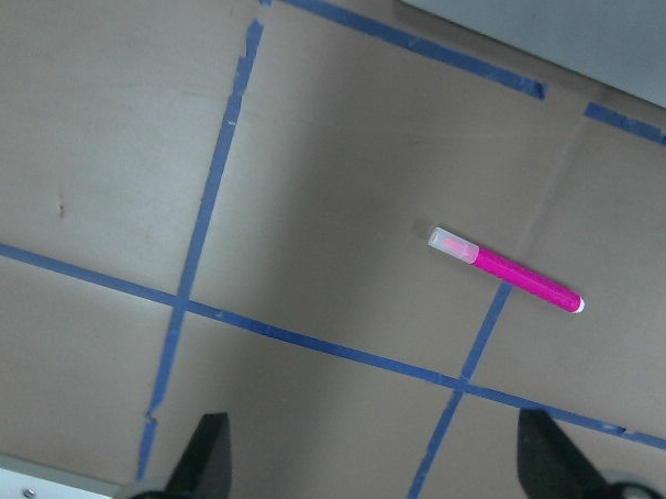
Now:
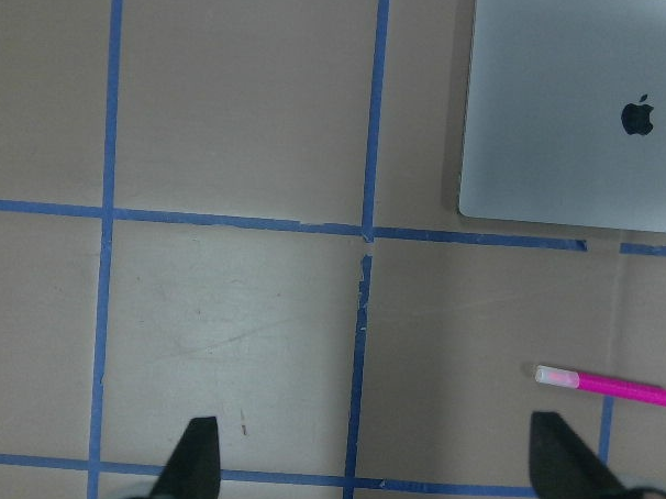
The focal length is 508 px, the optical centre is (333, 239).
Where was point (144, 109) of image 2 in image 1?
out of view
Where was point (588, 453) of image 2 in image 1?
on the gripper
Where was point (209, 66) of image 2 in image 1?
out of view
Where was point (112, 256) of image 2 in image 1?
out of view
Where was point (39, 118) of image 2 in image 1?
out of view
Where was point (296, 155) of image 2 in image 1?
out of view
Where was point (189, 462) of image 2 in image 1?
on the gripper
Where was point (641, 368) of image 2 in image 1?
[558, 265]
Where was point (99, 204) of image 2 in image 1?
out of view
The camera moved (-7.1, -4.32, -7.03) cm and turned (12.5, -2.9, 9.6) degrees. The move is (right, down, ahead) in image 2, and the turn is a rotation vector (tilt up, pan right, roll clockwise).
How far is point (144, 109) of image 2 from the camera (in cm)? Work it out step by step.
Match in image 1: out of view, so can't triangulate
Depth by eye ~ 46.0 cm
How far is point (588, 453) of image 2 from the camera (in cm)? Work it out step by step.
Match in image 1: it moves with the camera, so can't triangulate
Depth by eye ~ 12.1 cm
